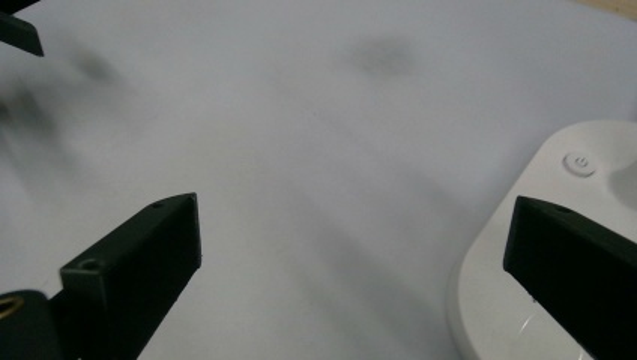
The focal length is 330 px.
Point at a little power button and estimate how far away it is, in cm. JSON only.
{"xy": [577, 161], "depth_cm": 18.8}
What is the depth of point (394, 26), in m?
0.307
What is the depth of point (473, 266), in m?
0.166
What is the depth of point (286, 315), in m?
0.197
